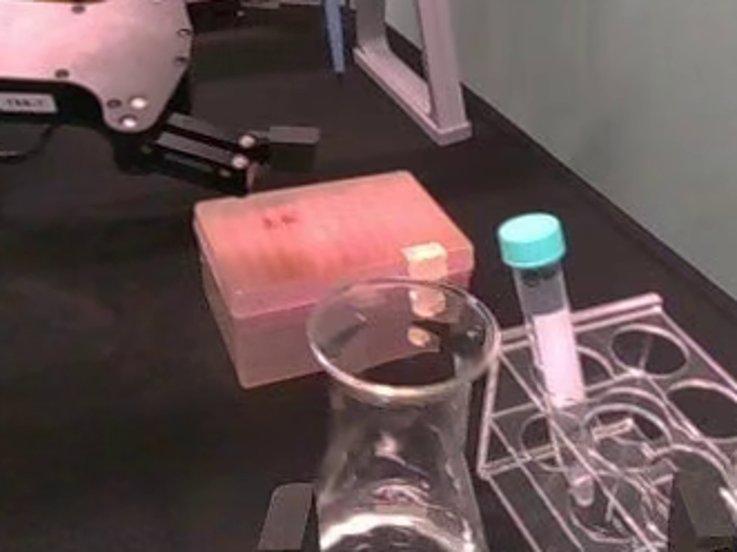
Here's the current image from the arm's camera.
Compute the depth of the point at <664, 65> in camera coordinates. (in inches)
~38.7 inches
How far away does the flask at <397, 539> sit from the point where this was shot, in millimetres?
~233 millimetres
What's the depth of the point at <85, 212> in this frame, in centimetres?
~52.5 centimetres
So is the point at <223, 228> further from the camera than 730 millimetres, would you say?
No
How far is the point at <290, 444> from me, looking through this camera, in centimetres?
~38.2 centimetres
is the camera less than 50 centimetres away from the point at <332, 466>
Yes
